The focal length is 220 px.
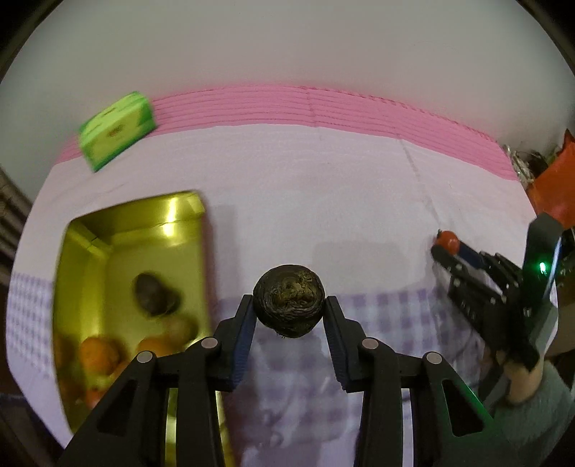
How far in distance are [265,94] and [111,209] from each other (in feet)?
1.056

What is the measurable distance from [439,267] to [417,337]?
89 millimetres

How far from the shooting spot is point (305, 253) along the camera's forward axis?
21.0 centimetres

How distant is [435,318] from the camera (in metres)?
0.189

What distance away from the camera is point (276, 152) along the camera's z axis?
267 mm

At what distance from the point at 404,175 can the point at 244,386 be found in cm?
31.8

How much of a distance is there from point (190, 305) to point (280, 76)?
1.370ft

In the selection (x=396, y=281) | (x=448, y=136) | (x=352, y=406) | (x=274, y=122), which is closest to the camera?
(x=352, y=406)

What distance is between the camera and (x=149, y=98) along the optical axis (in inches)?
12.92

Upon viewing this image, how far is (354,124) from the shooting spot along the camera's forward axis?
1.030ft

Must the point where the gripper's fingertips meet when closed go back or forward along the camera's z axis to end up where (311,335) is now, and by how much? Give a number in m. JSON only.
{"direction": "forward", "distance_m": 0.046}

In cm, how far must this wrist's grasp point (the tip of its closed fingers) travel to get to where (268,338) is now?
6.4

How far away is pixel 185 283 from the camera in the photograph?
7.35 inches

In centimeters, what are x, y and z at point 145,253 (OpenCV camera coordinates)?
(-14.8, 1.0, 19.4)

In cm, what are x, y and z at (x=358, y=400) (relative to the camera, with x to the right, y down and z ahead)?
(6.2, 13.9, 15.2)

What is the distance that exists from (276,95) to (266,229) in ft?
0.920

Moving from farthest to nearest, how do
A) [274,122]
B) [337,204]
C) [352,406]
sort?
1. [274,122]
2. [337,204]
3. [352,406]

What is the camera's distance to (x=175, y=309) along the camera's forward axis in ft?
0.573

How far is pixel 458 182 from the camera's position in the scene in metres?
0.287

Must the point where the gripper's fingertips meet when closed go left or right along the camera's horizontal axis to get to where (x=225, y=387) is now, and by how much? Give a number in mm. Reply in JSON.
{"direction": "left", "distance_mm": 21}

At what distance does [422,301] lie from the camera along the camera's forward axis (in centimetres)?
19.7

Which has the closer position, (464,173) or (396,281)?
(396,281)

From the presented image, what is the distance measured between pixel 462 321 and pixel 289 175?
27.4 cm

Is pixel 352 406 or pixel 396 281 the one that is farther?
pixel 396 281

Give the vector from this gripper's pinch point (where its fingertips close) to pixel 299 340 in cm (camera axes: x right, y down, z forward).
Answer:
(0.9, 4.8, 4.4)

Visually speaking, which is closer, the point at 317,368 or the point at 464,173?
the point at 317,368

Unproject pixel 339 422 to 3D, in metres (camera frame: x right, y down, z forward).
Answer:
(0.045, 0.157, 0.141)
